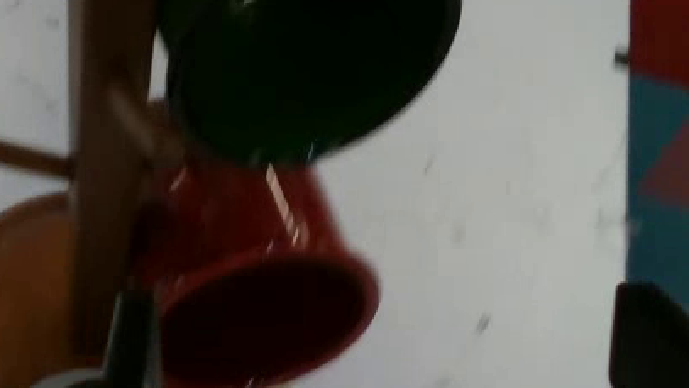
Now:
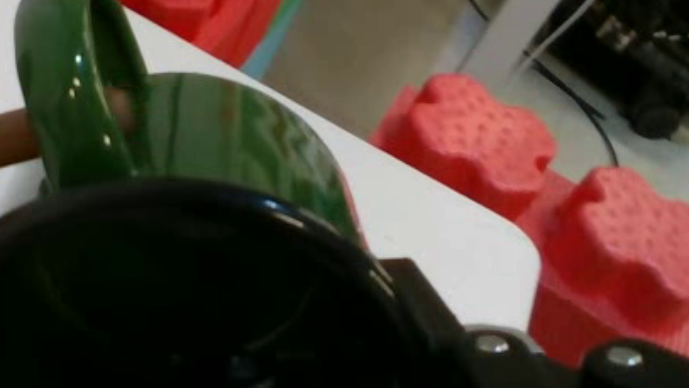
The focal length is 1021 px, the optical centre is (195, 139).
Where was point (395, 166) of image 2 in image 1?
out of view
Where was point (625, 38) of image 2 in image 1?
out of view
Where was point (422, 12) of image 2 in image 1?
out of view
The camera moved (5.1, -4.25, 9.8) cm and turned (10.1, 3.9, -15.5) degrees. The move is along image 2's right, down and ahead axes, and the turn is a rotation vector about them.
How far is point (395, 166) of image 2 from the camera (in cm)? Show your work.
Same point in image 1: out of view, so can't triangulate
Depth ≈ 68.2 cm
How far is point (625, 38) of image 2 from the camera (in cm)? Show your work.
Same point in image 1: out of view, so can't triangulate
Depth ≈ 177.0 cm
